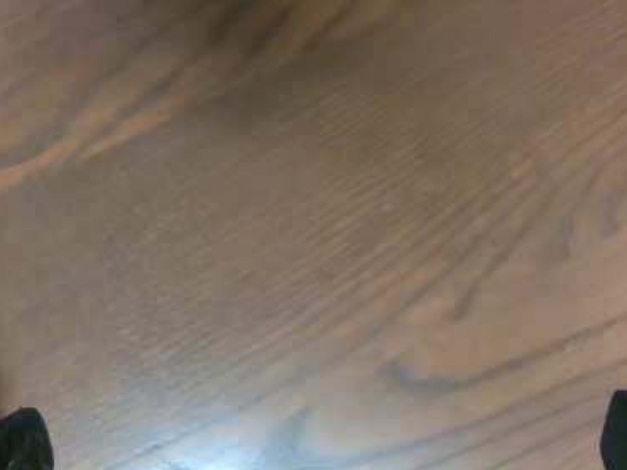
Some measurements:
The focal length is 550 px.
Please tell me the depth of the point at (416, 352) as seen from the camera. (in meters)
0.313

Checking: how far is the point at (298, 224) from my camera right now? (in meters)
0.313

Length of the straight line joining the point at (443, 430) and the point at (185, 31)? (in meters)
0.272

